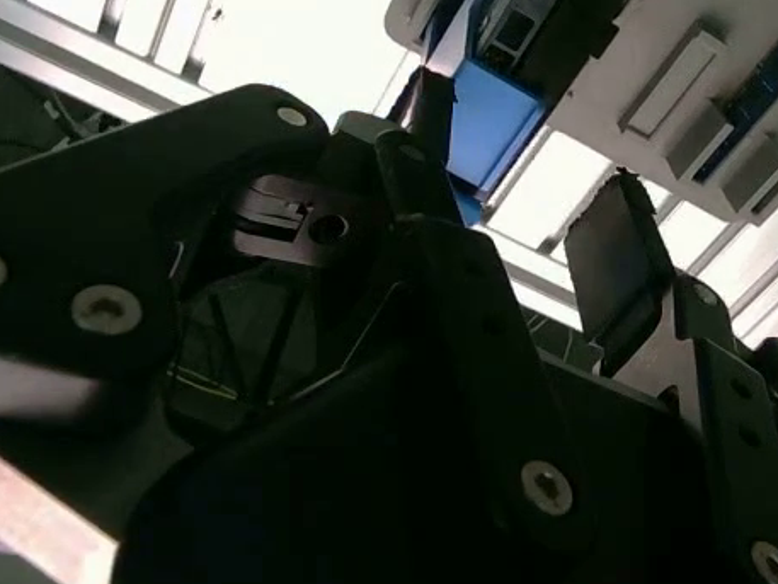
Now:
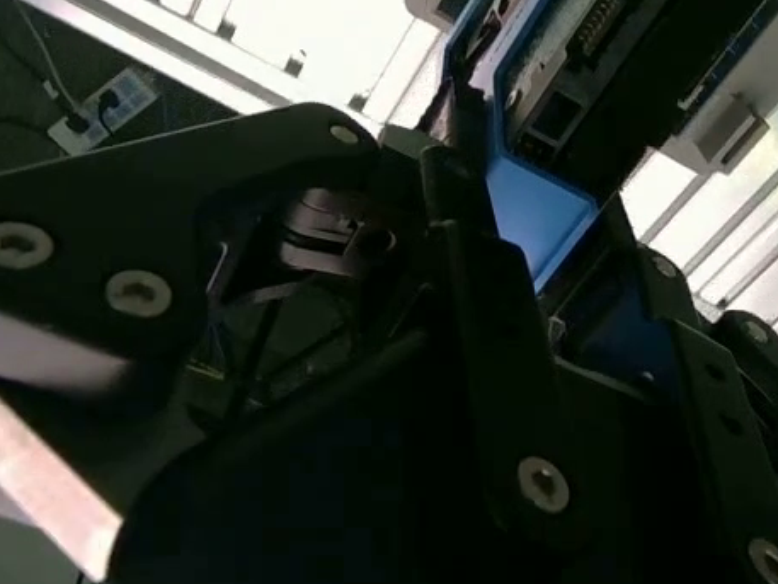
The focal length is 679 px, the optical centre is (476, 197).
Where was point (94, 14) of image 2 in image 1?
[42, 57]
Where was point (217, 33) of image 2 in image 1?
[181, 75]
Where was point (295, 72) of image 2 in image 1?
hidden
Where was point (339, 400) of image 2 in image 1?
on the gripper
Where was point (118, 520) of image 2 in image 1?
on the gripper
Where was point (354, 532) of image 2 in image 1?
on the gripper
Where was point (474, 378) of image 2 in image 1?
on the gripper
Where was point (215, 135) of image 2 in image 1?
on the gripper
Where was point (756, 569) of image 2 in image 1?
on the gripper
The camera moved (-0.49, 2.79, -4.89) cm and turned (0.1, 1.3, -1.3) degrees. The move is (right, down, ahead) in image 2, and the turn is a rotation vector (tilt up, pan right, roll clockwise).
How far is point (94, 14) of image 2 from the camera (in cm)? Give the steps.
Match in image 1: (42, 57)
Lens distortion: small
Corrected for the turn = (42, 57) rotated by (-0.1, -1.3, 1.3) degrees = (23, 46)
Shift in x = 23 − 94 = -71 px
Pixels from centre = 23 − 476 = -453 px
Depth = (focal length × move right − pixels from centre × move ahead) / shift = (679 × (-0.49) − (-453) × (-4.89)) / (-71) = (-332.71 − 2215.17) / (-71) = -2547.88 / (-71) = 35.9 cm
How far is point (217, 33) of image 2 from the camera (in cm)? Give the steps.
Match in image 1: (181, 75)
Lens distortion: small
Corrected for the turn = (181, 75) rotated by (-0.1, -1.3, 1.3) degrees = (165, 68)
Shift in x = 165 − 217 = -52 px
Pixels from centre = 165 − 476 = -311 px
Depth = (focal length × move right − pixels from centre × move ahead) / shift = (679 × (-0.49) − (-311) × (-4.89)) / (-52) = (-332.71 − 1520.79) / (-52) = -1853.5 / (-52) = 35.6 cm
